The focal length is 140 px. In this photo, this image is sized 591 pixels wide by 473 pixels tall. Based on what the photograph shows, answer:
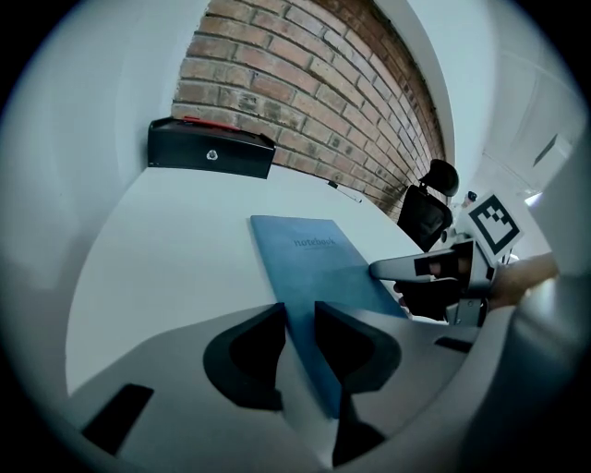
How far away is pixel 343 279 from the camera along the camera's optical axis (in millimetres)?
155

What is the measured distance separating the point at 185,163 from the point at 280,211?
0.20m

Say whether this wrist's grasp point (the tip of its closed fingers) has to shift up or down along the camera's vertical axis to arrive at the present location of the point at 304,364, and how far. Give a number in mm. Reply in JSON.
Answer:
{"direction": "down", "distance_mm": 62}

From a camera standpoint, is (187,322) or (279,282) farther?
(279,282)

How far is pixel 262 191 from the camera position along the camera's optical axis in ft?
0.82

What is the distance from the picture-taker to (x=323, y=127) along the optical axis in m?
0.39

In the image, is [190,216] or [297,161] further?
[297,161]

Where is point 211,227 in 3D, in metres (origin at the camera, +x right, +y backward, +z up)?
(-0.098, -0.142, 0.009)

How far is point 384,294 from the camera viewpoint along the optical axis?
0.523 ft

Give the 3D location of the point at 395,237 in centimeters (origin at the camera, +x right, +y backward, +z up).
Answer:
(31.1, -39.2, -0.8)

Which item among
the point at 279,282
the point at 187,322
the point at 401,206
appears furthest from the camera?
the point at 401,206

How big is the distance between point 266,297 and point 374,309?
12.7 centimetres

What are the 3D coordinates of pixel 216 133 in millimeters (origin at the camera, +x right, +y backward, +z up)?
(-155, -208, 194)

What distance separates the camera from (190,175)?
0.20 meters

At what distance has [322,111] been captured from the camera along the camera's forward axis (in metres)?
0.35

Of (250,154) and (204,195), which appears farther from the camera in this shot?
(250,154)

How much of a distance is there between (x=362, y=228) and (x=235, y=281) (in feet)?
0.97

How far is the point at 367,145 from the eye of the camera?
0.51 m

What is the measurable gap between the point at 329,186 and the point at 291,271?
42.9cm

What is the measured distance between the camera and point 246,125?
303mm

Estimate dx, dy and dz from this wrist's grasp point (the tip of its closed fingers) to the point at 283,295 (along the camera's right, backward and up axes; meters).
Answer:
(-0.021, -0.017, -0.004)

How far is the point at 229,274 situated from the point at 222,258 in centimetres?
2.0

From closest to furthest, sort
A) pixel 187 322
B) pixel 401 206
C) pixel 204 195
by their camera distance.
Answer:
pixel 187 322 → pixel 204 195 → pixel 401 206

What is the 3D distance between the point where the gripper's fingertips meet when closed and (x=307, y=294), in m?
0.02

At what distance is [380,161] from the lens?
60.9cm

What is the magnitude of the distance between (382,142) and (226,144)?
67.1 cm

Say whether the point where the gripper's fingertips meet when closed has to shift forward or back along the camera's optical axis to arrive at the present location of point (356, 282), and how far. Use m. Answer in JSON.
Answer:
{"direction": "forward", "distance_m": 0.048}
